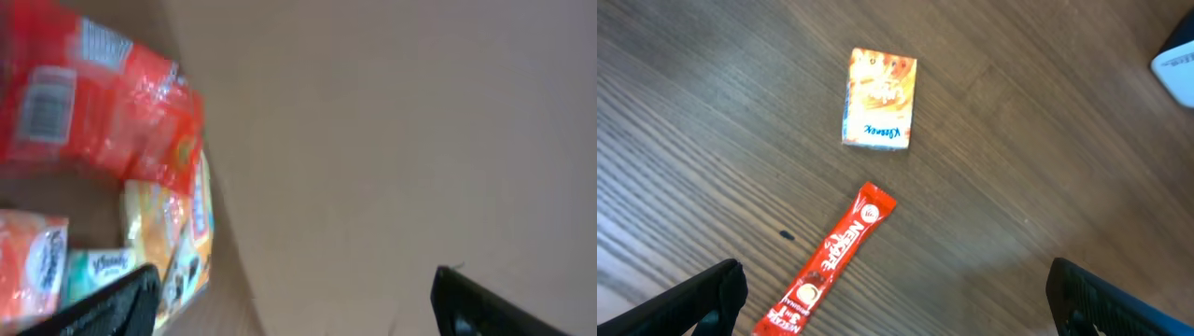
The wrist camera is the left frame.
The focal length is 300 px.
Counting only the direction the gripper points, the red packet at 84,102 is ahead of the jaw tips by 11.2 centimeters.
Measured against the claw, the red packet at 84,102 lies left.
